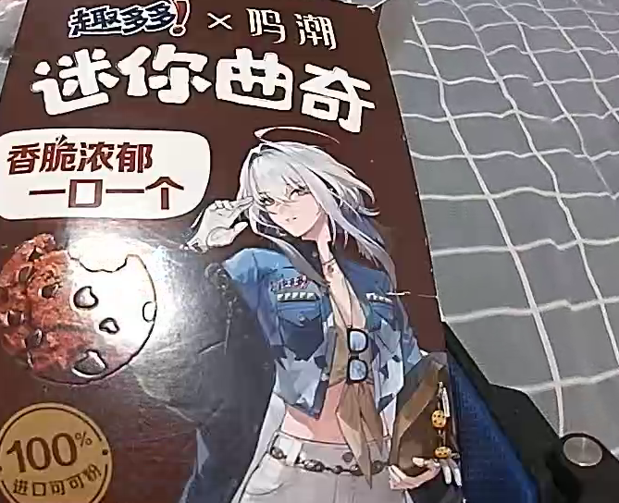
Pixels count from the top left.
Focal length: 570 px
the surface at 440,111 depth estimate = 0.34 metres
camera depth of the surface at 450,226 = 0.28 metres
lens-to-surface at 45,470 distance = 0.08 metres
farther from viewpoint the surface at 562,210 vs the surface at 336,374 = the surface at 562,210
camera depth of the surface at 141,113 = 0.11 metres
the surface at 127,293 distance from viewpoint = 0.09 metres
